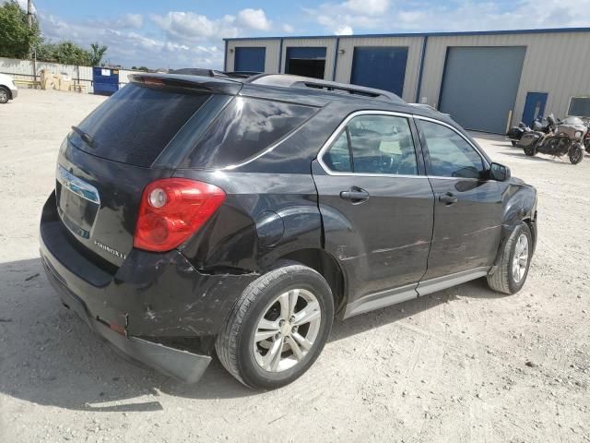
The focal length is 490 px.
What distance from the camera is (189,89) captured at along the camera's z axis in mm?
2709

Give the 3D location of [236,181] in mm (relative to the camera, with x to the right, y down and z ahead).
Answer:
(-301, -206, 2504)

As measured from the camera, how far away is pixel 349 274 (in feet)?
10.1

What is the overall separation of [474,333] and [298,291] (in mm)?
1872

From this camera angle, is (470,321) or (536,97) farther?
(536,97)

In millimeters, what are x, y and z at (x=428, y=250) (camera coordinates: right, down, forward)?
(993, 216, 3633)

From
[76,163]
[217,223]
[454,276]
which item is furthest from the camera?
[454,276]

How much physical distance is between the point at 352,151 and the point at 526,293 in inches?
112

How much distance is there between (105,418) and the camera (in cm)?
254

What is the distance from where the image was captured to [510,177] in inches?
177

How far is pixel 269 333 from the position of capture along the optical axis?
2760 mm

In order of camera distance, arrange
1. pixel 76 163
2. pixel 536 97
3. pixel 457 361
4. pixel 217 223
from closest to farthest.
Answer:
pixel 217 223
pixel 76 163
pixel 457 361
pixel 536 97

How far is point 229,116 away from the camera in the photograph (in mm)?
2586

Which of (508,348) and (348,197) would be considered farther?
(508,348)

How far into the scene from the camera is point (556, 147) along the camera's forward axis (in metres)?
16.9

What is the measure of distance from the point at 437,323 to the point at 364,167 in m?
1.63

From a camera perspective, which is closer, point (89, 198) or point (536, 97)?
point (89, 198)

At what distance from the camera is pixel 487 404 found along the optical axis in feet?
9.68

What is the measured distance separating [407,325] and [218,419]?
1.88 meters

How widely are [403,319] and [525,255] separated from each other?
170 centimetres

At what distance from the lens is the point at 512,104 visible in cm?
2509

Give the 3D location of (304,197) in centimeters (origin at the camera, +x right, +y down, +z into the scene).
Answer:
(5, -13, 275)

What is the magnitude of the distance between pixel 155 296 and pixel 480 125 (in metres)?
27.2
